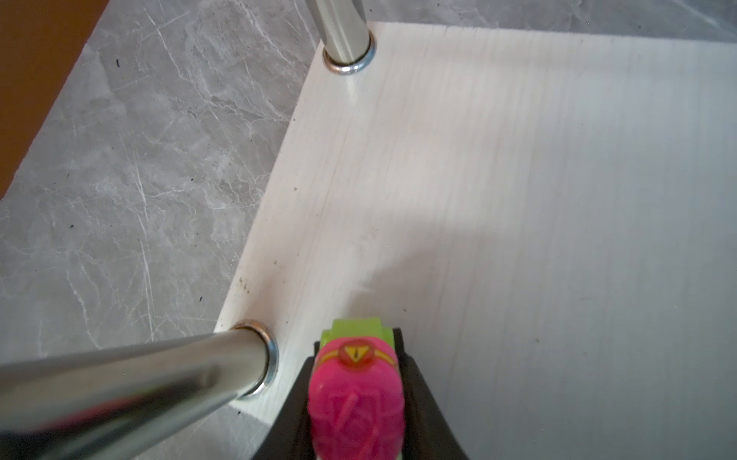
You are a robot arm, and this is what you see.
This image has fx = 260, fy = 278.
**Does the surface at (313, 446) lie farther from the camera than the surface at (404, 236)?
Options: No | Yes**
No

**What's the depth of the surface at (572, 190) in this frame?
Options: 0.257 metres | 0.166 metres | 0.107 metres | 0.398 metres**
0.107 metres

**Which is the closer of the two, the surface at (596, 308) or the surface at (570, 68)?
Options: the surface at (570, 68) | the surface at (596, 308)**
the surface at (596, 308)

